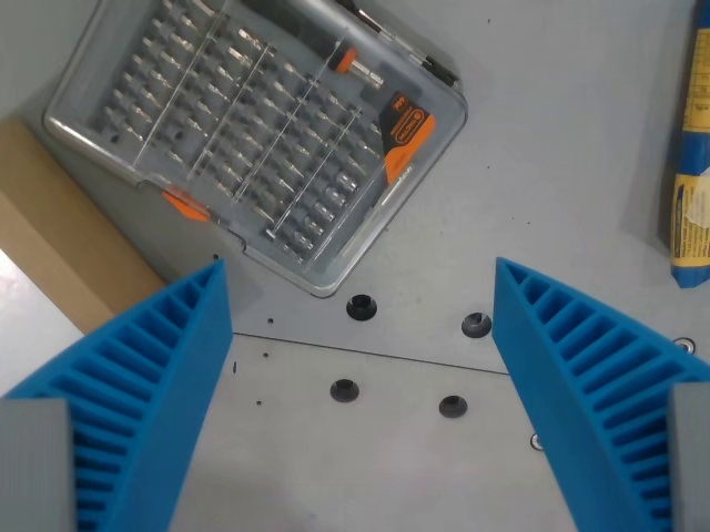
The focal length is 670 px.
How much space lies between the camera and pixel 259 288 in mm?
391

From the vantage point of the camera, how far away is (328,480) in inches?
17.90

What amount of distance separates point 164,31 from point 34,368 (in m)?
0.226

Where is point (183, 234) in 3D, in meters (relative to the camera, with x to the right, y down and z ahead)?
(-0.098, -0.022, 0.374)

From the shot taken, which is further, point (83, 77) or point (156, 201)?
point (156, 201)

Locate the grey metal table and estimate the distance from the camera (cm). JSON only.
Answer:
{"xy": [388, 466], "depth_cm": 45.0}

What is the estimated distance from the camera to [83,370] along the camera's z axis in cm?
10.8

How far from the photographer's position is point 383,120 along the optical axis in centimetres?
32.8

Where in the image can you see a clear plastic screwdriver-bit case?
[262, 133]

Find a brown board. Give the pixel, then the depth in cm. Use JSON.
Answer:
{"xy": [68, 238], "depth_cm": 32.6}

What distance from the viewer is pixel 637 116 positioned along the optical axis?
1.143ft

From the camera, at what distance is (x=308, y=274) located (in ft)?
1.189

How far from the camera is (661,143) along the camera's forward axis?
354mm

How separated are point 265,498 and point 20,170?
0.265m

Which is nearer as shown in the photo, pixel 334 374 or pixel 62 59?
pixel 62 59

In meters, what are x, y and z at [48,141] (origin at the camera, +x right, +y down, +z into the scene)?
(-0.161, -0.068, 0.350)

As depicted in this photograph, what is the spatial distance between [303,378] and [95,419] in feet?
1.058

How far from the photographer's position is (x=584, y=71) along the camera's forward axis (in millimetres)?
339

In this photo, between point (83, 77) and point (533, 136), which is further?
point (533, 136)

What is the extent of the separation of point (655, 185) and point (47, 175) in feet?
1.040
